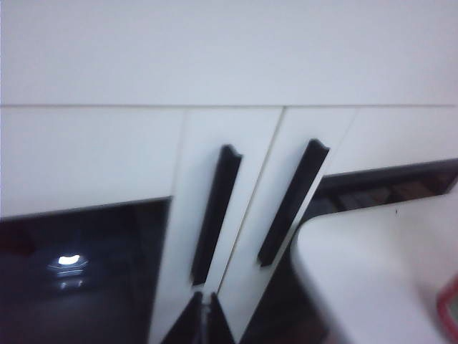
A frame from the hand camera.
**Is the fingertip distance to the vertical black bar handle @ (230, 159) shorter than 200 mm? (Y/N)**
Y

